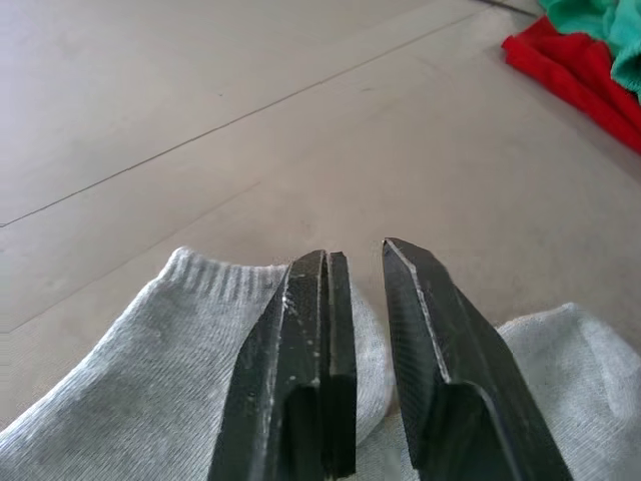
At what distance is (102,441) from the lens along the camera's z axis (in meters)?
0.10

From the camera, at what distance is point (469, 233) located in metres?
0.17

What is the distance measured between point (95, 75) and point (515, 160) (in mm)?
208

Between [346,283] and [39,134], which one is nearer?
[346,283]

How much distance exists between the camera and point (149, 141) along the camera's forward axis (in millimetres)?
168

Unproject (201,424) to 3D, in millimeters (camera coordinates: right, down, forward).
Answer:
(-33, 50, 107)

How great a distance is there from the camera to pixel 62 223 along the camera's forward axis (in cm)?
14.1

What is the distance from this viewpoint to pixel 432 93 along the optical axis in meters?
0.22

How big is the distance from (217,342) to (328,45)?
0.603 ft

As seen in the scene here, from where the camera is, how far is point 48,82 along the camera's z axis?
178mm

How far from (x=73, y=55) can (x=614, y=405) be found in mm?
269

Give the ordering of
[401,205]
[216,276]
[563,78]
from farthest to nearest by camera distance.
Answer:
[563,78], [401,205], [216,276]

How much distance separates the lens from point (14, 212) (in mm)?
141

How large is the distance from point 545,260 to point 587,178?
0.07m

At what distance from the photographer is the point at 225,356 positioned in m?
0.12

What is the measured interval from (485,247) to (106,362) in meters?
0.14

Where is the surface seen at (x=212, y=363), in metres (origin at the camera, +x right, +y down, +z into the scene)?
(-0.032, 0.036, 0.115)

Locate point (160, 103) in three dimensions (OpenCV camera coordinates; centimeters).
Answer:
(-7.4, -6.2, 18.2)

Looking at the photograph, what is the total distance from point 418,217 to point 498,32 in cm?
18.5

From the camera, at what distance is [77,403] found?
0.334ft

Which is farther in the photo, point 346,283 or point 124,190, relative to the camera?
point 124,190

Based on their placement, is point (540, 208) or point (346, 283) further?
point (540, 208)

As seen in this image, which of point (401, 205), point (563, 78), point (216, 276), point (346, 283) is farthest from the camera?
point (563, 78)
